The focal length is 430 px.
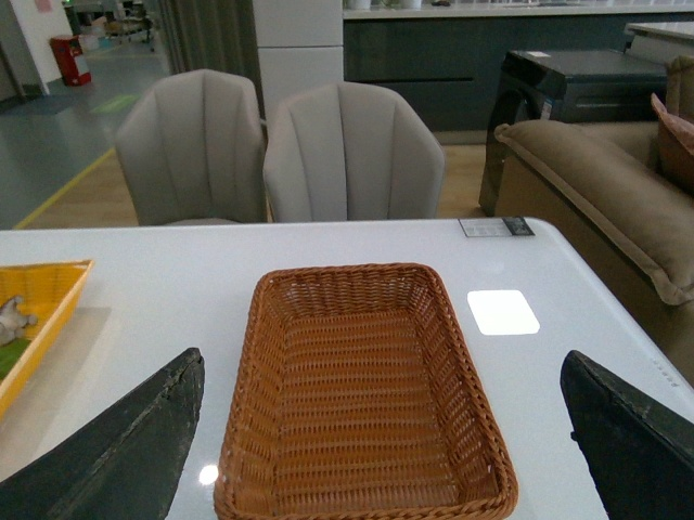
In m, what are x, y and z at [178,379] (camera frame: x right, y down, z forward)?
(-0.033, 0.023, 0.085)

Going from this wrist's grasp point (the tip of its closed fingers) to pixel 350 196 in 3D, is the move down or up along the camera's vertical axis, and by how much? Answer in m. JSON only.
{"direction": "up", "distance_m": 0.201}

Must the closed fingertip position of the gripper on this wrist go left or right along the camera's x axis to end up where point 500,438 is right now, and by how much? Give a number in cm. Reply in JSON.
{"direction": "right", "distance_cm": 12.6}

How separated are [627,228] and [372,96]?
677 mm

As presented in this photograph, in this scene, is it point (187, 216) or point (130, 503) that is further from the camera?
point (187, 216)

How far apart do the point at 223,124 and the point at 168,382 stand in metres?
1.29

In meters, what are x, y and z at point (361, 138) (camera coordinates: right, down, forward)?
(0.036, -0.313, 1.066)

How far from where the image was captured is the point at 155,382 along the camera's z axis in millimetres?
83

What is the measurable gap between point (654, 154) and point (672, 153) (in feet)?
0.73

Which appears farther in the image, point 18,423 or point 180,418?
point 18,423

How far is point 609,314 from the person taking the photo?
638mm

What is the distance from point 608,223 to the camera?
105.0 cm

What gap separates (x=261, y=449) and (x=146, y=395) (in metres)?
0.37

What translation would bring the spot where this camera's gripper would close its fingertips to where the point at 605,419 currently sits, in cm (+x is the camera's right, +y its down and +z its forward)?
(4.3, 0.8, -1.7)

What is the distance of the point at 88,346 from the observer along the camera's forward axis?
0.57 metres

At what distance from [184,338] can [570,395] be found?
0.56 metres

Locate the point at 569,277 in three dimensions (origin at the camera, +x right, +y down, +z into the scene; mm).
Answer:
(370, 22, 713)

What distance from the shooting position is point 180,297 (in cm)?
65.8

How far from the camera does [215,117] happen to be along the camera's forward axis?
1.26 meters

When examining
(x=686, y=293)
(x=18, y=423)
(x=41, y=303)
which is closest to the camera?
(x=18, y=423)

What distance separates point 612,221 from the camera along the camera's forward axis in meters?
1.05

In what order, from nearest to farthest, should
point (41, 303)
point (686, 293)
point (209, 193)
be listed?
point (41, 303), point (686, 293), point (209, 193)

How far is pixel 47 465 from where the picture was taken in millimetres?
63

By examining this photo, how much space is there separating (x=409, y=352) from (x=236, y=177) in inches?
37.09

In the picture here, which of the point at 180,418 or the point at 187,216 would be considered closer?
the point at 180,418

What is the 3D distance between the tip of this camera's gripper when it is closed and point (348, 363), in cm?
43.6

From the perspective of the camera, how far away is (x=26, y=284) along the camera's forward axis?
2.043 ft
